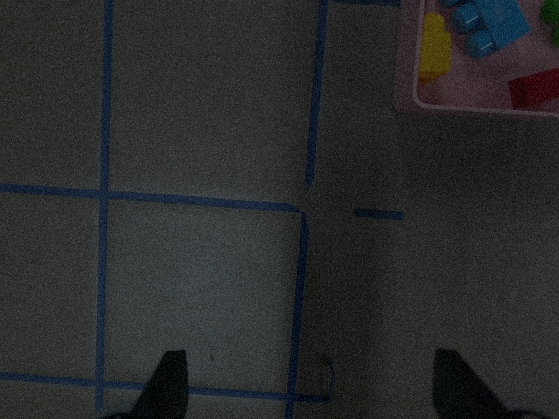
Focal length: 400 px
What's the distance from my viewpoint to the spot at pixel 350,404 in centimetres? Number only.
50.9
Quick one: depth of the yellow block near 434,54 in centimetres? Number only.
39.5
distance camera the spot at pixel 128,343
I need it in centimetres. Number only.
50.0
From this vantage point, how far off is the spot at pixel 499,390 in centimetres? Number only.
50.6
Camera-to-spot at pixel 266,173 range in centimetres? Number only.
47.5
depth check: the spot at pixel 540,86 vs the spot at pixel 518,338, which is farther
spot at pixel 518,338
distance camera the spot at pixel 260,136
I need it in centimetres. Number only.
46.9
